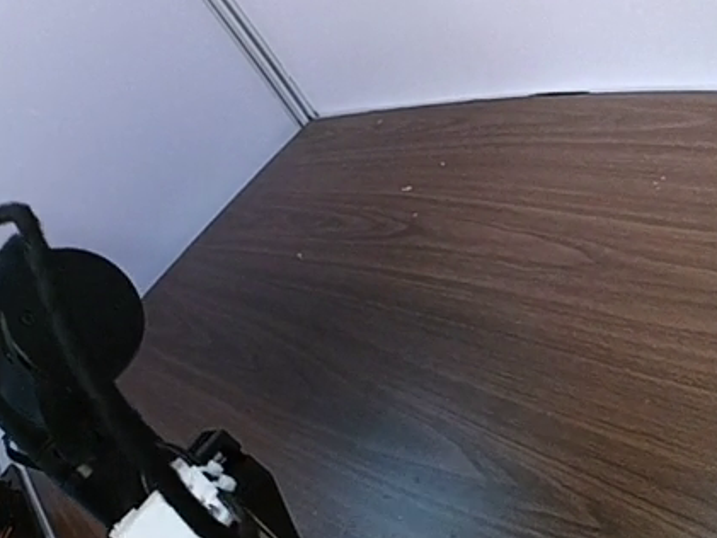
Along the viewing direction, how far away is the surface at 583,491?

29.4 cm

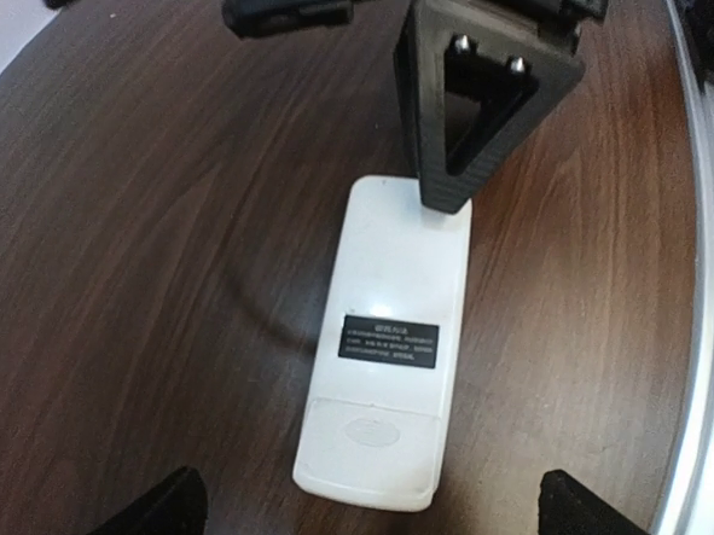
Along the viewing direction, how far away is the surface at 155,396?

16.7 cm

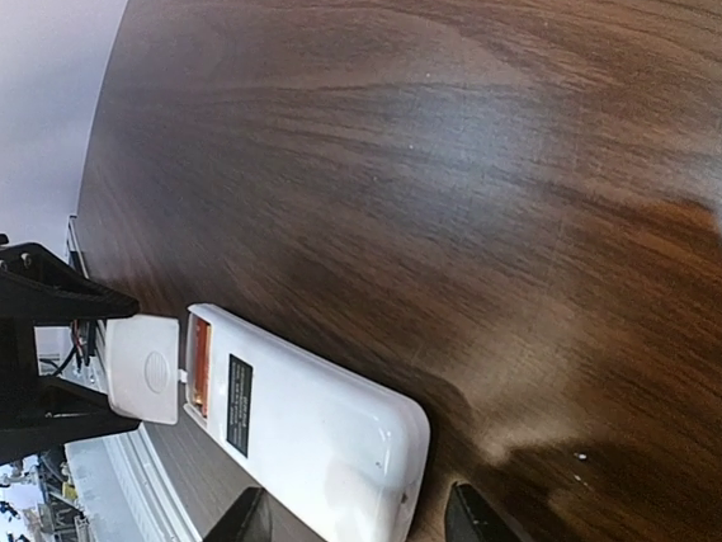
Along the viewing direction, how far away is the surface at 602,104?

8.2 cm

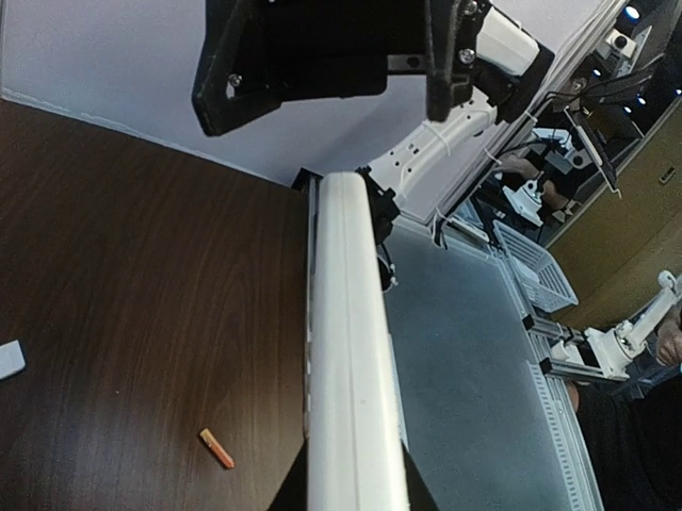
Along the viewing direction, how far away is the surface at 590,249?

233.6 cm

